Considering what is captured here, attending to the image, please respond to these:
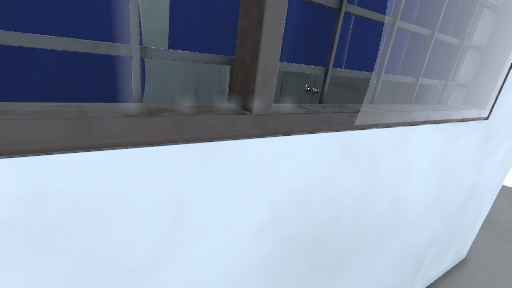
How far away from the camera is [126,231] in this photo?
27.3 cm

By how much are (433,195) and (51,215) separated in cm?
86.0

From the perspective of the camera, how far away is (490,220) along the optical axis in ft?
5.495

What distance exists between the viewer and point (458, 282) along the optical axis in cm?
113.1

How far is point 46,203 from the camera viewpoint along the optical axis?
0.224 m

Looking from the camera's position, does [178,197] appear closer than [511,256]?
Yes

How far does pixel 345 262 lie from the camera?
584 mm

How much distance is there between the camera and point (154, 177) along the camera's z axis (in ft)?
0.879

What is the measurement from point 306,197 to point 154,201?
0.791ft

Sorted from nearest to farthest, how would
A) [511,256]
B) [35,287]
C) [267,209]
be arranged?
[35,287] → [267,209] → [511,256]

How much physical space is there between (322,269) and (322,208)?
0.173 meters

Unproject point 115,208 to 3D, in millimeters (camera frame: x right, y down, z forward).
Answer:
(-143, 66, 258)

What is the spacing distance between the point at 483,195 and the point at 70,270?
136.3 cm

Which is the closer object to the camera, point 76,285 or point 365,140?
point 76,285

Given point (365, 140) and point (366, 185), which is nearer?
point (365, 140)

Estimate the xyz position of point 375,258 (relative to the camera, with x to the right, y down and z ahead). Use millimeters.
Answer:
(316, 302, 670)

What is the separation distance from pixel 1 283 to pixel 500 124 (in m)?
1.191

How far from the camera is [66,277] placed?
0.843 feet

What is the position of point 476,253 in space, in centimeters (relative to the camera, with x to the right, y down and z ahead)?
(116.1, 57.7, 133.7)

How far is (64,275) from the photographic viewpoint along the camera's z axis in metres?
0.255

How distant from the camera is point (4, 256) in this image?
222 millimetres

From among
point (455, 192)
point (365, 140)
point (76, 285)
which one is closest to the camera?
point (76, 285)

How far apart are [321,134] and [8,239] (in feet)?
1.198
